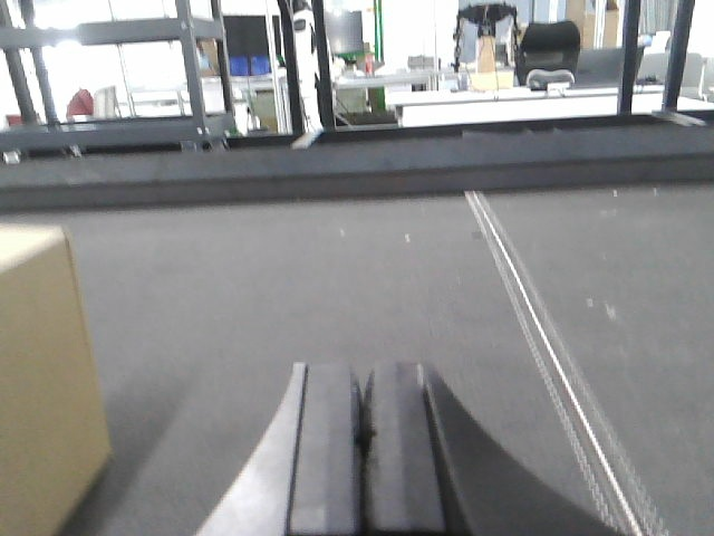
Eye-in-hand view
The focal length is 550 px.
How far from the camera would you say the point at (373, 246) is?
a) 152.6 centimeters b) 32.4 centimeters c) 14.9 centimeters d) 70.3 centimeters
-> d
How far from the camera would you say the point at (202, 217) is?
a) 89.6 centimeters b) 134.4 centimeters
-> a
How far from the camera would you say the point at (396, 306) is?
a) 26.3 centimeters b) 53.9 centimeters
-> b
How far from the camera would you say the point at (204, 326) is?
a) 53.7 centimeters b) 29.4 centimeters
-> a
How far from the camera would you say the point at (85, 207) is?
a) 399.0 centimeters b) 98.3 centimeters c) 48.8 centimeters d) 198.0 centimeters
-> b
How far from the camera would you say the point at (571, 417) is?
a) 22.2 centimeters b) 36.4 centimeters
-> b
